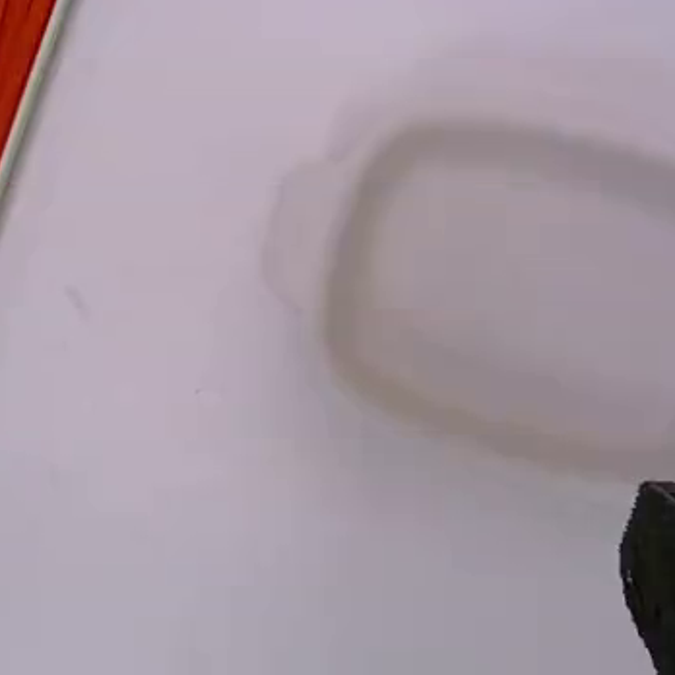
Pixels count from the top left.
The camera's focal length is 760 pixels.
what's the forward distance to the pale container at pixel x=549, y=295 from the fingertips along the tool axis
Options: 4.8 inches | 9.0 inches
9.0 inches
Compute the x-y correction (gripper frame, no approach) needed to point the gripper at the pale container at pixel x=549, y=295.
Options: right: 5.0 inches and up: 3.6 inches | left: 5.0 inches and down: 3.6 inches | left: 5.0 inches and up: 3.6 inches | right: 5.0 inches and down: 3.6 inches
right: 5.0 inches and down: 3.6 inches
